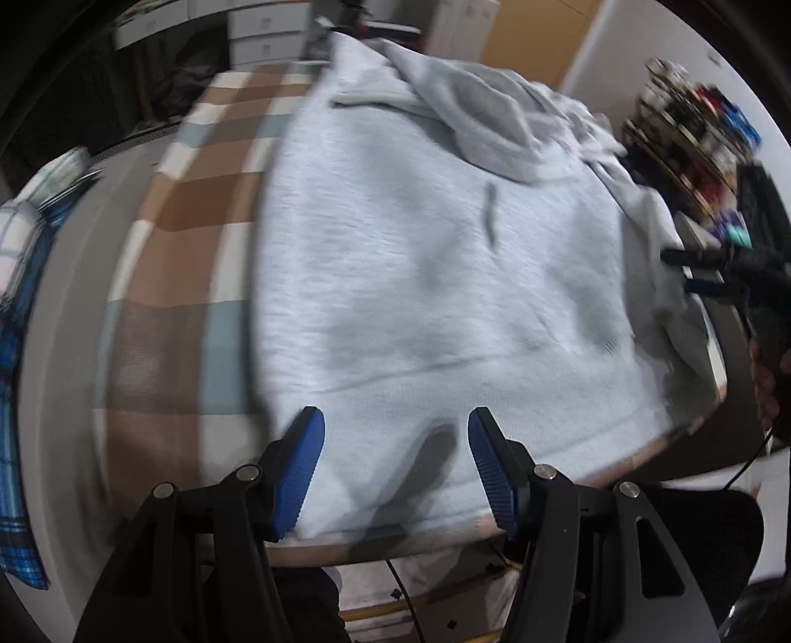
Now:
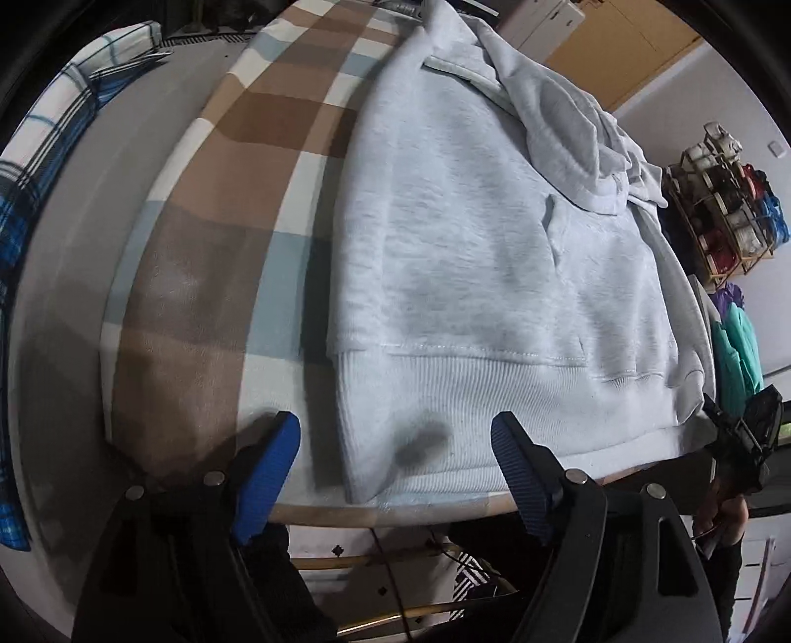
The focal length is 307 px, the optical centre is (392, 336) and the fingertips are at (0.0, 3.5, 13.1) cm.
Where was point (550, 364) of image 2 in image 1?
[502, 355]
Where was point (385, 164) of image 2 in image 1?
[291, 213]
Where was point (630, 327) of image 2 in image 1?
[609, 285]
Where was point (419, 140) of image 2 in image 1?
[328, 178]
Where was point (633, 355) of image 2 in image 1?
[618, 314]
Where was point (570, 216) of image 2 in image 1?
[516, 194]
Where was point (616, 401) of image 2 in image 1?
[613, 369]
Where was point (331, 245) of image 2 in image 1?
[250, 302]
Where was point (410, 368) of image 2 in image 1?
[341, 401]
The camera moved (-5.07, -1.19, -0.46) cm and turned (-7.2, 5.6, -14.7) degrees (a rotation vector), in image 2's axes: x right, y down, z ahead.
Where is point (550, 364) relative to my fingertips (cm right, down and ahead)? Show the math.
Match in image 1: (502, 355)
Lens distortion: too large to triangulate
Estimated depth: about 16.9 cm
Right of the camera: about 9.6 cm
Down from the camera: about 1.7 cm
Offset = (right, down, depth) - fingertips = (9.6, 1.7, 16.9) - (0.0, 3.5, 13.1) = (9.6, -1.8, 3.8) cm
Between the fingers? no
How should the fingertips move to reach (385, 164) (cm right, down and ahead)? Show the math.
Match in image 1: (291, 213)
Lens distortion: too large to triangulate
Estimated depth: about 15.9 cm
Right of the camera: about -0.4 cm
Down from the camera: about -10.0 cm
Offset = (right, down, depth) - fingertips = (-0.4, -10.0, 15.9) - (0.0, 3.5, 13.1) = (-0.4, -13.5, 2.8) cm
Between the fingers? no
